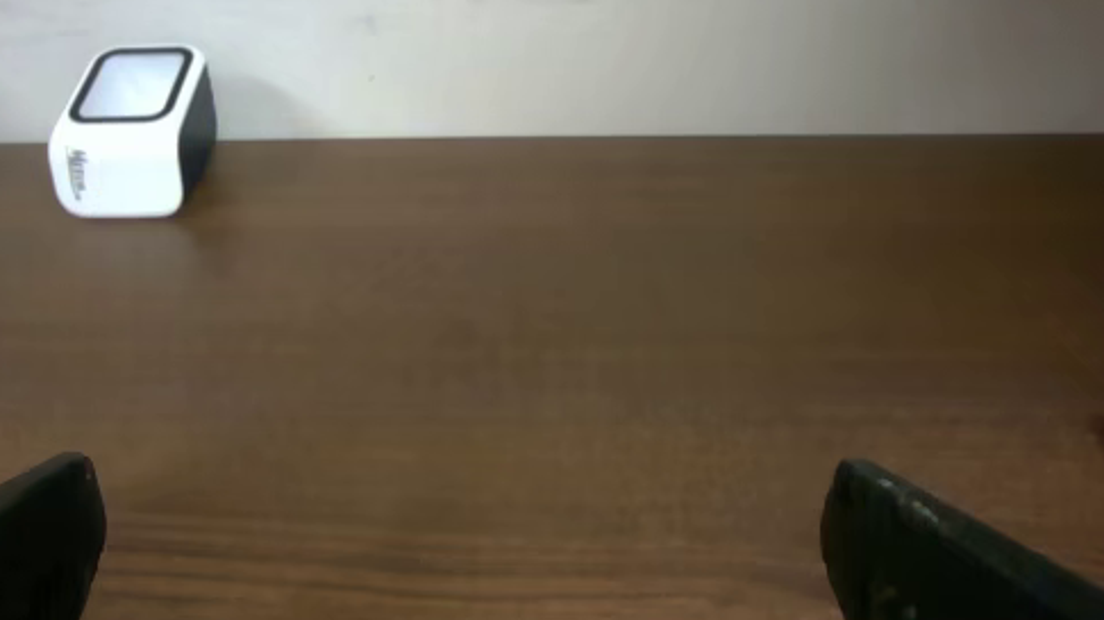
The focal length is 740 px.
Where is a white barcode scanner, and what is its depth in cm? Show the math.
Location: (135, 135)
Edge pixels: (53, 131), (214, 131)
Apparent size = 214 - 53 = 161 px
Real size ≈ 11.2 cm
Distance = focal length · real size / apparent size = 740 · 11.2 / 161 = 51.5 cm
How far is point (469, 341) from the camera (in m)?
0.391
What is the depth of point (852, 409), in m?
0.343
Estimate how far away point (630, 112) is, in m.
0.618
